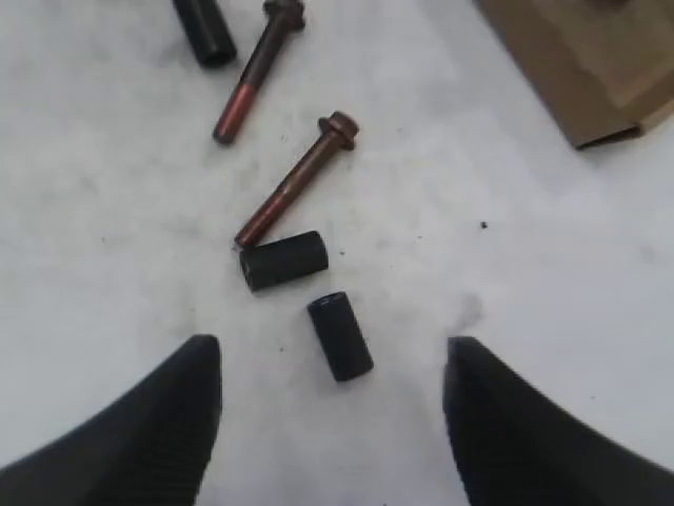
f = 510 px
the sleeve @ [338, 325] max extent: 0.036 meters
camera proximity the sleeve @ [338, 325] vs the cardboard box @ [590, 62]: the sleeve
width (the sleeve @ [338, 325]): 0.017 meters
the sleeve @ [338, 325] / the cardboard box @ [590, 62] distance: 0.200 meters
